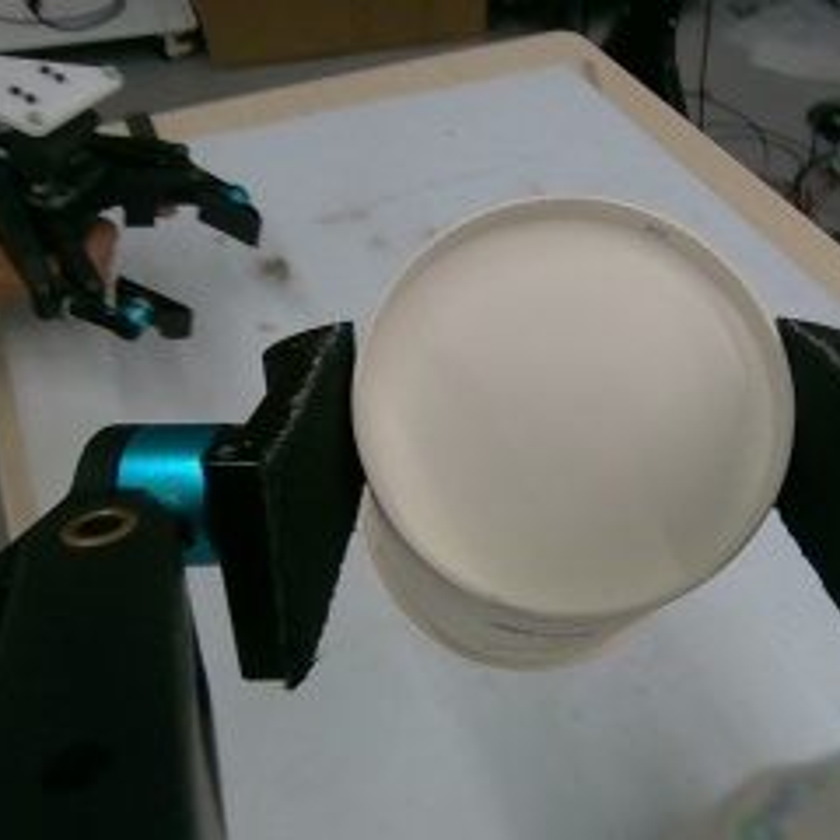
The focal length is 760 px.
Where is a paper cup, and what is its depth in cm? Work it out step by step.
Position in the image: (572, 390)
Edges: (442, 235), (670, 596)
Size in pixels = √((670 - 442)² + (596 - 235)²) = 427 px
True size ≈ 5.7 cm
Depth = focal length · true size / size in pixels = 760 · 5.7 / 427 = 10.1 cm
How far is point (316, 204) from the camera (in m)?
0.556
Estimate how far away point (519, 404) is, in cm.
10.2
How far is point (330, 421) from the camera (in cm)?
9.7
